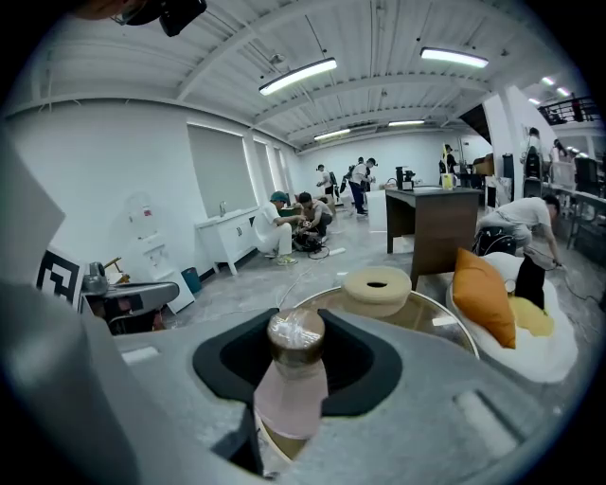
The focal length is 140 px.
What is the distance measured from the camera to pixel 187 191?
1.69m

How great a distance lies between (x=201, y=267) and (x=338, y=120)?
4903 mm

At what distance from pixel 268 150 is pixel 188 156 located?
8.784 ft

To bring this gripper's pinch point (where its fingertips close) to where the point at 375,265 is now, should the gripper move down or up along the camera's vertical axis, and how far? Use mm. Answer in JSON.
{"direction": "down", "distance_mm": 231}

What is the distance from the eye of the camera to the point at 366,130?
3800 millimetres

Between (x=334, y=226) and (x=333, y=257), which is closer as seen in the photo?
(x=333, y=257)

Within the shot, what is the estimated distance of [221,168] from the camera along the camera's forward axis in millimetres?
2347

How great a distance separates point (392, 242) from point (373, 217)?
3.575 ft

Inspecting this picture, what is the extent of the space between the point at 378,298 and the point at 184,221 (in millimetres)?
2240

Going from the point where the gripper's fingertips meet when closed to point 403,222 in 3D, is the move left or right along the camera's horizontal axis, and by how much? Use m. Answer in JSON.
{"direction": "right", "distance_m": 1.125}

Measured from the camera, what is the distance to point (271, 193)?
3.92m

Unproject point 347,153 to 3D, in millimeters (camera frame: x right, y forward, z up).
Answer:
(1678, 4469, 2961)

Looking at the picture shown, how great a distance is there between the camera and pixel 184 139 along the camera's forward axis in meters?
1.54

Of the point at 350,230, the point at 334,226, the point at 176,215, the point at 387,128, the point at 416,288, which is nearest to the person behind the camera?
the point at 416,288

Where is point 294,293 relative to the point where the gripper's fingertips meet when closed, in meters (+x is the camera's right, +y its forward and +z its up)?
(-0.032, 1.147, -0.447)

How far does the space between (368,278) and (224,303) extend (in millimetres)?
1385

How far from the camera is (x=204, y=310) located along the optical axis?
1.20 meters

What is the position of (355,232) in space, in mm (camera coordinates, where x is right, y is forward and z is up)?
(992, 2422, 101)

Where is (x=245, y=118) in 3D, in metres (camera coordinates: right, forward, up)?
(-1.155, 2.460, 2.583)

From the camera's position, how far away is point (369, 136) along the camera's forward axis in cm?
398.0

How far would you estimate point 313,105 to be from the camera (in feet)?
8.65

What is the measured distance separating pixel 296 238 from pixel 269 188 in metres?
2.24

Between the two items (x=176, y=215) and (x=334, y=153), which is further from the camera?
(x=334, y=153)

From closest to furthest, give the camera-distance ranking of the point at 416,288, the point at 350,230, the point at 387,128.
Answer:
the point at 416,288 < the point at 350,230 < the point at 387,128

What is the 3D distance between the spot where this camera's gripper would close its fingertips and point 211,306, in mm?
1577

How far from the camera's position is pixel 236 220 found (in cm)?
193.2

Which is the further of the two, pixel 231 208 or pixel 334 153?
pixel 334 153
